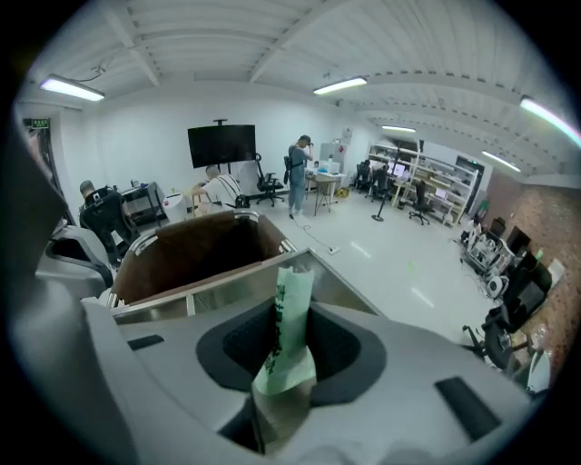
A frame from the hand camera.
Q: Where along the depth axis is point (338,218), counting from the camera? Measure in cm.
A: 269.4 cm.
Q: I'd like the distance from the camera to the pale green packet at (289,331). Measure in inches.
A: 3.6 in.
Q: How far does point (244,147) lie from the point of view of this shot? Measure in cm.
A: 234.1 cm.
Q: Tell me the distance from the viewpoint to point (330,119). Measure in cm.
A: 292.4 cm.
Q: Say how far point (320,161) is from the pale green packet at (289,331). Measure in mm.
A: 3569 mm.
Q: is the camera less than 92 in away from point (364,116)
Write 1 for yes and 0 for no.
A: 0
